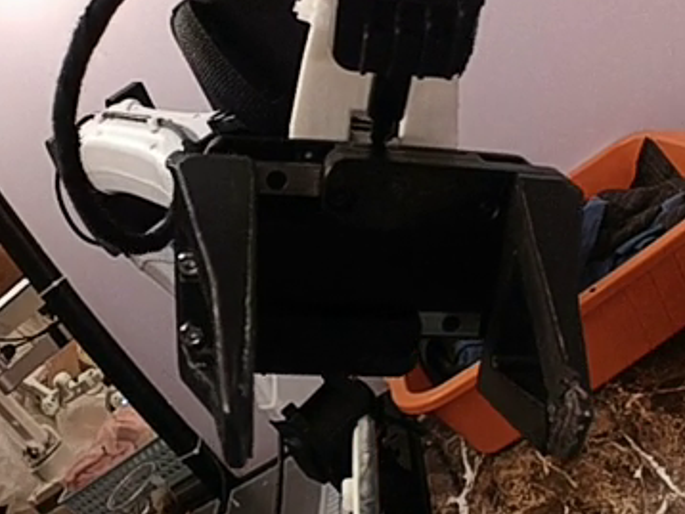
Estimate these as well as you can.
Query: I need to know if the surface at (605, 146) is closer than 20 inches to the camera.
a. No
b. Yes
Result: a
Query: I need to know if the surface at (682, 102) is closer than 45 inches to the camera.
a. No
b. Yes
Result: b
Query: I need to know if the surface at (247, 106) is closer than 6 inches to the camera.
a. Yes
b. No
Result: b
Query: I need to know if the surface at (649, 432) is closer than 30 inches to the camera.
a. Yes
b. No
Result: a
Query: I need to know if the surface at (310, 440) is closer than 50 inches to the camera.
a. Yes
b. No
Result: a
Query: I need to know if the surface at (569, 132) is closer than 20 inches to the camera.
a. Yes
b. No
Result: b
